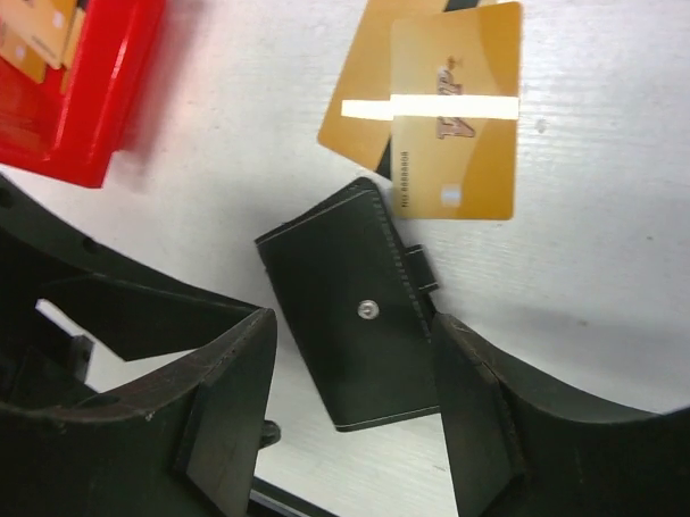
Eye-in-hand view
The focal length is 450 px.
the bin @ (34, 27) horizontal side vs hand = left
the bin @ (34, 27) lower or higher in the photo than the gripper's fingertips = higher
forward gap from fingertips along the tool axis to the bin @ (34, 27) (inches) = 8
